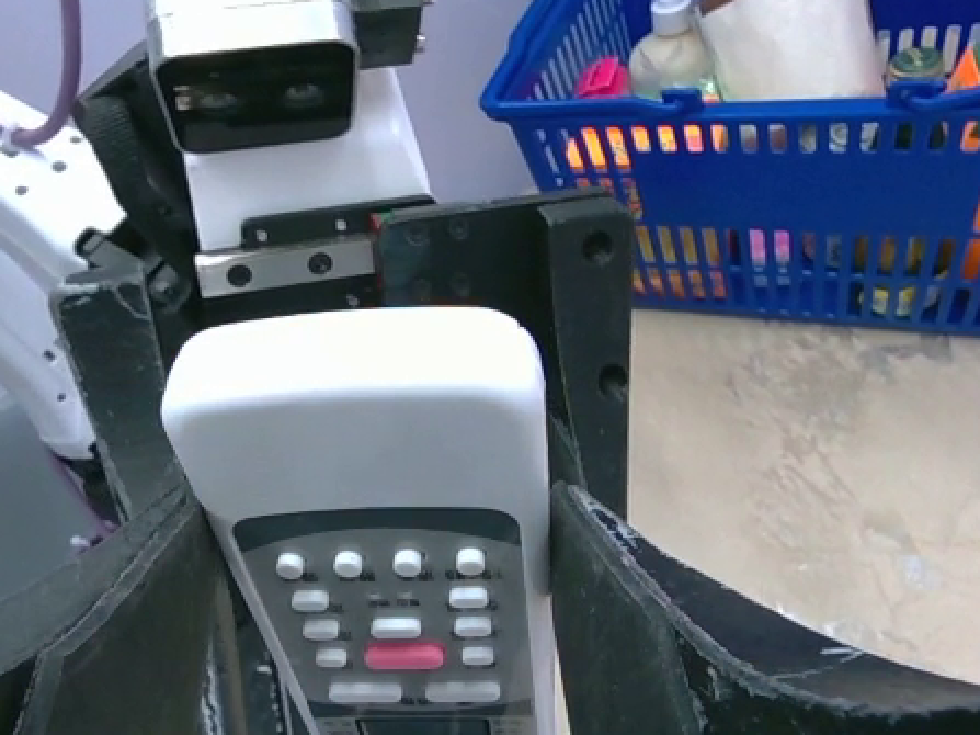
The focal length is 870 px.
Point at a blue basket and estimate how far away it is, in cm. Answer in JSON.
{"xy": [886, 213], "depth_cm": 51.2}
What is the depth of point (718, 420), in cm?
59.2
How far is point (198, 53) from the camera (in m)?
0.165
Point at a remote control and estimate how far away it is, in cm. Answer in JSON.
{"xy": [360, 450], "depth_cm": 12.0}
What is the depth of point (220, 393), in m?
0.116
